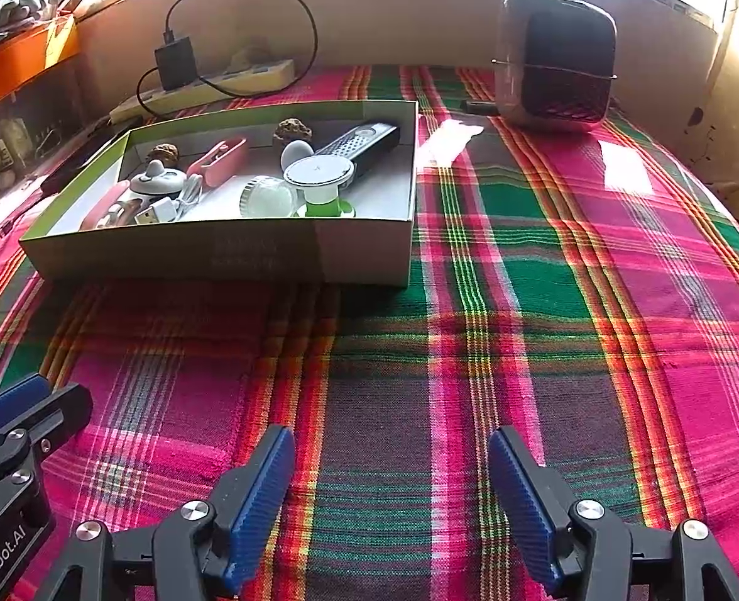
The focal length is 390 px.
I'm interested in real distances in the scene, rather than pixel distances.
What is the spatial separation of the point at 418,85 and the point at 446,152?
0.197 m

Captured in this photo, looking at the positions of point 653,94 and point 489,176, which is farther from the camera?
point 653,94

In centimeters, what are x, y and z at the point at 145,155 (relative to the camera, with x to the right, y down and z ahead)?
(-19.5, -13.0, 27.9)

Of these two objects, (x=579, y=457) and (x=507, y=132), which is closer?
(x=579, y=457)

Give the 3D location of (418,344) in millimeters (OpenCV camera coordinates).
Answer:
(19, 17, 148)

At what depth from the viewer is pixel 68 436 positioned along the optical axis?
0.108 m

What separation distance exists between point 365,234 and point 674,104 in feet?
2.235

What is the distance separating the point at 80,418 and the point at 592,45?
0.427 metres

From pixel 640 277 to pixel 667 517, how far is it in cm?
12.9

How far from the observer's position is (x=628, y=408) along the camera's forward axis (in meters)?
0.122

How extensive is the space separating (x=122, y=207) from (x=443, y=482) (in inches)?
9.47

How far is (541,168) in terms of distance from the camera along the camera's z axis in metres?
0.249

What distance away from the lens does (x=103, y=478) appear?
0.111 metres

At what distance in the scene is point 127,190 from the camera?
0.699ft

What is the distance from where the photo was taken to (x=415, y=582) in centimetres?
8.9

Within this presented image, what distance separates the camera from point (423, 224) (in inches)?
7.91

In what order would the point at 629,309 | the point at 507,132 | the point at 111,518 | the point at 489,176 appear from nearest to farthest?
the point at 111,518, the point at 629,309, the point at 489,176, the point at 507,132

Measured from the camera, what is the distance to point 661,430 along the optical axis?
114 millimetres

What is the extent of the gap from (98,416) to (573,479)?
18.6 cm

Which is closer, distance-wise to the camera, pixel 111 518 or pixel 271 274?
pixel 111 518

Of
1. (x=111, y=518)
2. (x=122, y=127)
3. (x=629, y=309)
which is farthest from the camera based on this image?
(x=122, y=127)

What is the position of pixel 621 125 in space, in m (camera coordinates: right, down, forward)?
(0.297, -0.219, 0.358)

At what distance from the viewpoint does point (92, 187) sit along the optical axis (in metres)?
0.230
